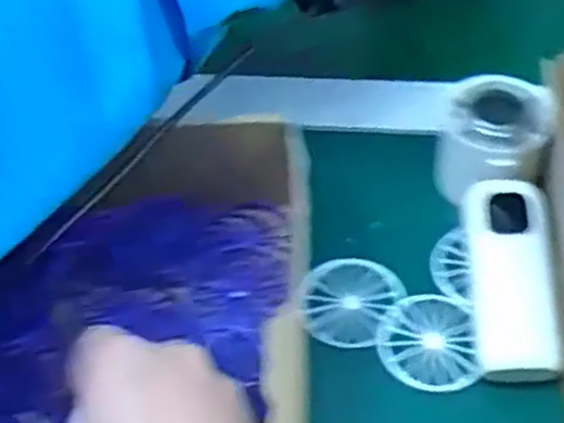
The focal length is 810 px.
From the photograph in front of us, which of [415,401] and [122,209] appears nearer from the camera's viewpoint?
[415,401]

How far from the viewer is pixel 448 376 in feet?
1.246

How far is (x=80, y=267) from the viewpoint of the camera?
16.19 inches

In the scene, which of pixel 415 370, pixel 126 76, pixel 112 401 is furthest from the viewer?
pixel 415 370

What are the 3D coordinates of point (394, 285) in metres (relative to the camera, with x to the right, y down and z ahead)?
(0.057, 0.038, 0.412)

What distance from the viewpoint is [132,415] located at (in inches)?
10.67

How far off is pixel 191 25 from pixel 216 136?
5.7cm

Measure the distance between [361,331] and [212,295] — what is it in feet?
0.260

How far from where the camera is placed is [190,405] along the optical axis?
0.286 meters

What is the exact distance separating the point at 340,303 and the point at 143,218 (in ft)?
0.363

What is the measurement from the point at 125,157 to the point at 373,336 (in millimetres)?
146

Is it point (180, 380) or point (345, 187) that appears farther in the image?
point (345, 187)

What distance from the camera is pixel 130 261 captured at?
415 mm

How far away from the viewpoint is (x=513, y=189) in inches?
15.65

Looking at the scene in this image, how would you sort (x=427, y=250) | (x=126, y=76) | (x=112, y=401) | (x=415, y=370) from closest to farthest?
1. (x=112, y=401)
2. (x=126, y=76)
3. (x=415, y=370)
4. (x=427, y=250)

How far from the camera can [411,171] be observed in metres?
0.458

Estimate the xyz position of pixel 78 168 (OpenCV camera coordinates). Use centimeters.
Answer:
(-8.3, -1.8, 33.7)

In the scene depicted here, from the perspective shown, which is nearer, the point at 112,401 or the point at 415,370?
the point at 112,401

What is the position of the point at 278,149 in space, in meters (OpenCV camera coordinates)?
(-0.002, -0.031, 0.400)

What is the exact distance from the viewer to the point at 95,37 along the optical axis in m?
0.330

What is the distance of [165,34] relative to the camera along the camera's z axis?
354 mm

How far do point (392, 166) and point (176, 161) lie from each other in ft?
0.422

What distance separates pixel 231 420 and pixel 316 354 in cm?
10.4
